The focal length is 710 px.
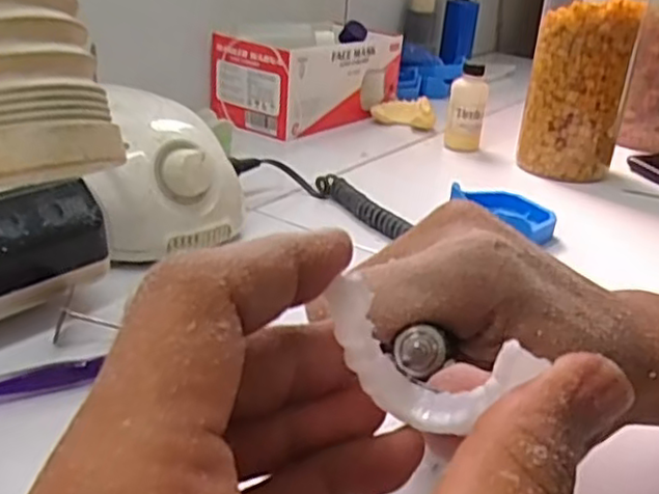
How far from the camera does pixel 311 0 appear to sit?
850 mm

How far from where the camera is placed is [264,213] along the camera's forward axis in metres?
0.531

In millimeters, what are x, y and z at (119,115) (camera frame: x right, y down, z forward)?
(-129, -81, 444)

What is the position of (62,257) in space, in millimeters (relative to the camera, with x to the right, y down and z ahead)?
(-133, 5, 364)

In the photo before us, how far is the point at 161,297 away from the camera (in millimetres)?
127

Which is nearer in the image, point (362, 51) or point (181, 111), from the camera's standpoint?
point (181, 111)

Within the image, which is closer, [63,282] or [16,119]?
[16,119]

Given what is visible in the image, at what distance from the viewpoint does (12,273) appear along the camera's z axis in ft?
1.131

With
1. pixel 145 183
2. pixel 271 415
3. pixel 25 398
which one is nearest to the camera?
pixel 271 415

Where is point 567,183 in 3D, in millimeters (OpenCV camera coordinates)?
(218, -59, 646)

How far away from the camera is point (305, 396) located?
0.168 m

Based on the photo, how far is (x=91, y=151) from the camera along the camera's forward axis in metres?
0.259

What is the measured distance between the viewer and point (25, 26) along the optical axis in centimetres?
25.1

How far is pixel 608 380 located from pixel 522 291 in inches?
2.83

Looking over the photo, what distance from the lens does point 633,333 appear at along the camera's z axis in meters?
0.242

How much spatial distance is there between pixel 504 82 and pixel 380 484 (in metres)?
1.022

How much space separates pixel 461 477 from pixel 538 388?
24mm

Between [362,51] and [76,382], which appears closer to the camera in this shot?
[76,382]

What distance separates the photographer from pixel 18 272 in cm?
34.7

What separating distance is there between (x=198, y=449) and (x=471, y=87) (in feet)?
2.033

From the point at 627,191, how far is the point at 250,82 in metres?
0.367

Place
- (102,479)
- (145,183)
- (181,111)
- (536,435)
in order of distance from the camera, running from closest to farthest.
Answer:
(102,479) < (536,435) < (145,183) < (181,111)

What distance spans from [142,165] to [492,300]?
0.279m
